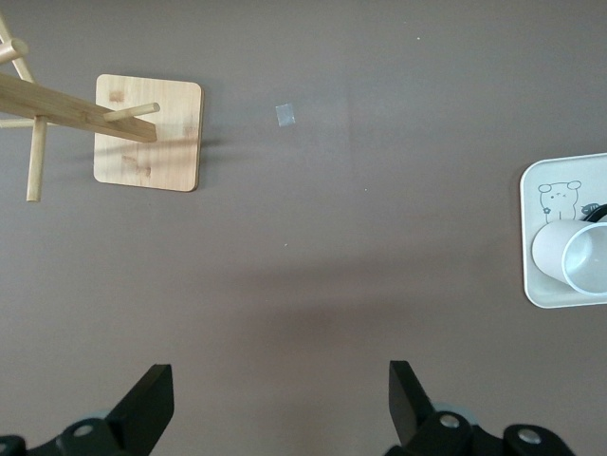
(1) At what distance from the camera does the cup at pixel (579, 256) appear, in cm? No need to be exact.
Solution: Approx. 54 cm
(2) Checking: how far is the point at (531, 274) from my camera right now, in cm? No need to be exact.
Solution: Approx. 54 cm
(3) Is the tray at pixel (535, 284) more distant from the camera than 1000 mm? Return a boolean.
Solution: False
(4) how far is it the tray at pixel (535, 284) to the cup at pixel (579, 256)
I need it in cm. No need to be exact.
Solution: Approx. 7 cm
